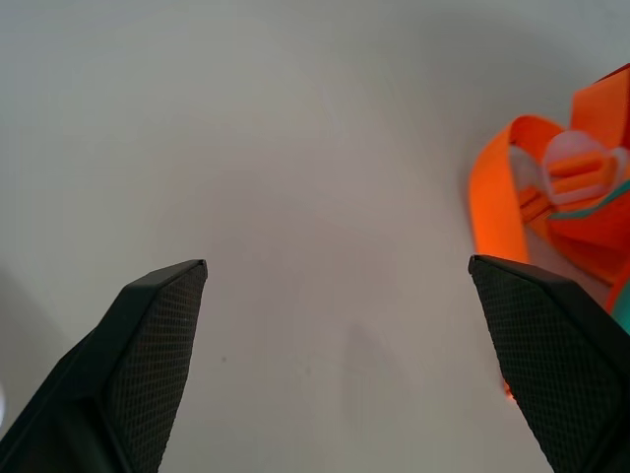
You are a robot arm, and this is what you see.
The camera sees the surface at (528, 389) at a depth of 77 mm.
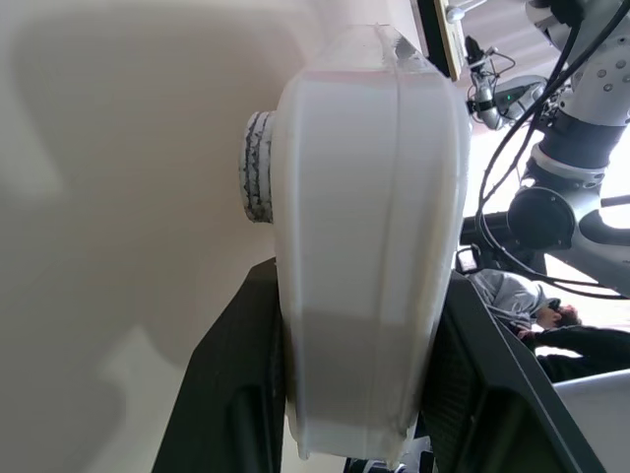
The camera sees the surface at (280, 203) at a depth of 62 mm.
